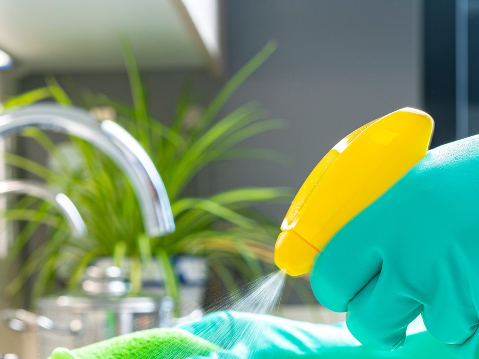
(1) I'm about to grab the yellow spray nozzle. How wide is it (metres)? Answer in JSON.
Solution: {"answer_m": 0.028}
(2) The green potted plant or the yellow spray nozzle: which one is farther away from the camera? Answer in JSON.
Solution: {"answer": "green potted plant"}
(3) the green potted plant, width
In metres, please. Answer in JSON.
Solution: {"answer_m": 0.305}
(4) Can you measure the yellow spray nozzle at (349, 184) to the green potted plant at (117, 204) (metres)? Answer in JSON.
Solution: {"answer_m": 0.718}
